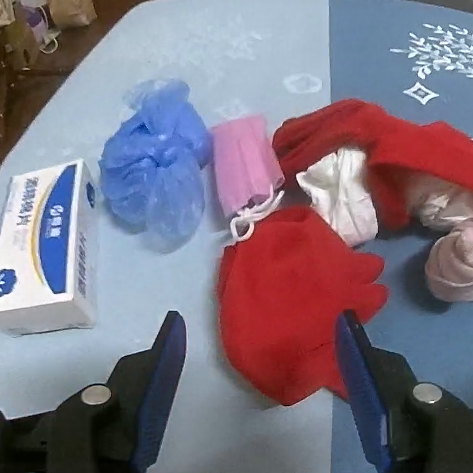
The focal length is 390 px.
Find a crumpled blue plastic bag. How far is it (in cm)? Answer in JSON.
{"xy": [152, 173], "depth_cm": 22.0}
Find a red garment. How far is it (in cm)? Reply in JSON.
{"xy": [293, 294], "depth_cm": 17.1}
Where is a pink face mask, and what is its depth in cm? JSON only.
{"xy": [245, 167], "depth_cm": 23.8}
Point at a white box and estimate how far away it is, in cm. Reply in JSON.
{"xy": [46, 250], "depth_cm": 18.7}
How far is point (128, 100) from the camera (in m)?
0.26
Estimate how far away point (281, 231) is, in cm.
19.0
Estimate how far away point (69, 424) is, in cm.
6.3
